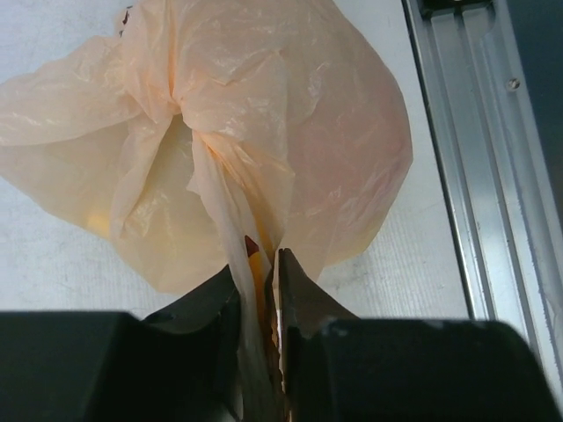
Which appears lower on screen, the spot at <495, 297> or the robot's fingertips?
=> The spot at <495, 297>
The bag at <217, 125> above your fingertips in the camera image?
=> Yes
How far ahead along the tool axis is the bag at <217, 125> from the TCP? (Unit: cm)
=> Around 2 centimetres
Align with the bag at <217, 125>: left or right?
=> Left
